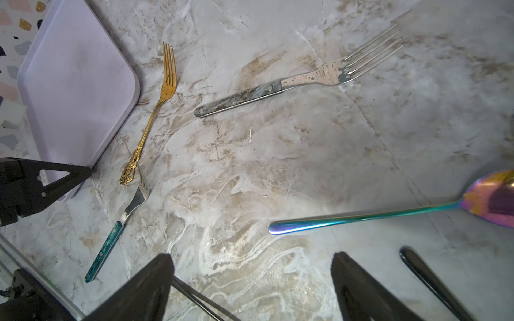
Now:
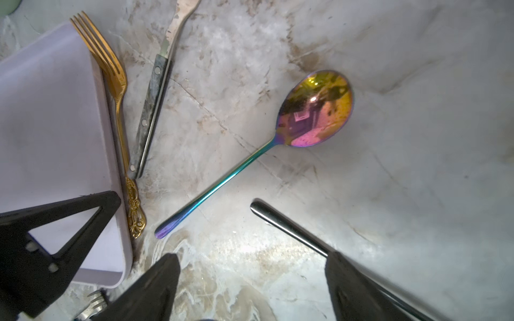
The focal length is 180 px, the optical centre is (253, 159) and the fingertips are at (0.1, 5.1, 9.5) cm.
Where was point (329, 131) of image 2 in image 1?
out of view
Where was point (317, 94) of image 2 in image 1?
out of view
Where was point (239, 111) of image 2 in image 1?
[422, 159]
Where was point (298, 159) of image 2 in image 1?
[478, 232]
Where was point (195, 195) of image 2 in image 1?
[332, 212]
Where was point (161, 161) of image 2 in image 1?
[305, 165]
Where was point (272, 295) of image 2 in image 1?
out of view
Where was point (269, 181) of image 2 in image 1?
[431, 237]
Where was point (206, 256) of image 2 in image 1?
[320, 274]
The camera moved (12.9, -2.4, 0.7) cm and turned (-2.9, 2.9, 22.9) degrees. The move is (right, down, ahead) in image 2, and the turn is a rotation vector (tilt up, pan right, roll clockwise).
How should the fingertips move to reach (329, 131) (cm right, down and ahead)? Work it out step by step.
In image 1: out of view, so can't triangulate
Depth ≈ 11.1 cm
Right of the camera = (x − centre x) × depth / focal length = (329 − 253) × 11.1 / 180 = 4.7 cm
Down from the camera = (y − centre y) × depth / focal length = (131 − 159) × 11.1 / 180 = -1.7 cm
Offset = (right, down, depth) − fingertips = (4.7, -1.7, 11.1) − (0.1, 5.1, 9.5) = (4.6, -6.8, 1.6) cm
Between the fingers? no
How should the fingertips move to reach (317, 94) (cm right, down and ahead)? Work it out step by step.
In image 1: out of view, so can't triangulate
Depth ≈ 10.5 cm
Right of the camera ≈ 3.8 cm
Down from the camera ≈ -3.5 cm
Offset = (right, down, depth) − fingertips = (3.8, -3.5, 10.5) − (0.1, 5.1, 9.5) = (3.7, -8.6, 1.0) cm
Between the fingers? no
